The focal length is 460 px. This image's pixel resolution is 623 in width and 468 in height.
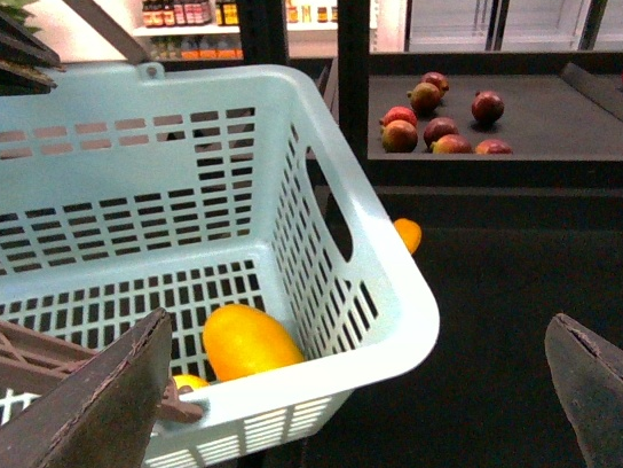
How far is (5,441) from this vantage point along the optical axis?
6.4 centimetres

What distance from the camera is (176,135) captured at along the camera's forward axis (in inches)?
16.21

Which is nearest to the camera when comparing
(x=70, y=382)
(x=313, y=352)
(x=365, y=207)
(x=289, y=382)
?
(x=70, y=382)

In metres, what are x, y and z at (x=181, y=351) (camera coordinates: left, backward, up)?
(0.112, -0.395, -0.101)

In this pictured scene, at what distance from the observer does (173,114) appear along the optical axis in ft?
1.23

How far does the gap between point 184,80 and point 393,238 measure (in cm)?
22.5

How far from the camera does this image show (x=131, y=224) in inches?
17.20

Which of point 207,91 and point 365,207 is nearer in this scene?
point 365,207

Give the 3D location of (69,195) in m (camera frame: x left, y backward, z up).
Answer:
(0.207, -0.392, 0.033)

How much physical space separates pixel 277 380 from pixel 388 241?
101 millimetres

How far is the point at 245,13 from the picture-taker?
0.43 meters

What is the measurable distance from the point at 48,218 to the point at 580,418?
1.371 feet

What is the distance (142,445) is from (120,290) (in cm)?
38.6

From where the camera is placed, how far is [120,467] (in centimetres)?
8.1

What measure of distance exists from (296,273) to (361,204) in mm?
132

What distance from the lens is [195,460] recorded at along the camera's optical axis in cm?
29.9

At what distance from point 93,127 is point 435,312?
1.006 feet

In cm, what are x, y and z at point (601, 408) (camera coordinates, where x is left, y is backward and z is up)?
(-5.3, -8.2, -3.2)

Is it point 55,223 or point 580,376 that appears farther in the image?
point 55,223

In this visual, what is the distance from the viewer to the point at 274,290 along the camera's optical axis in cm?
43.8

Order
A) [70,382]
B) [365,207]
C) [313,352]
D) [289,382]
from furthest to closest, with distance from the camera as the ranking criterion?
[313,352], [365,207], [289,382], [70,382]

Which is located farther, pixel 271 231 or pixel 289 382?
pixel 271 231

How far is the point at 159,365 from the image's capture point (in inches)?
3.72
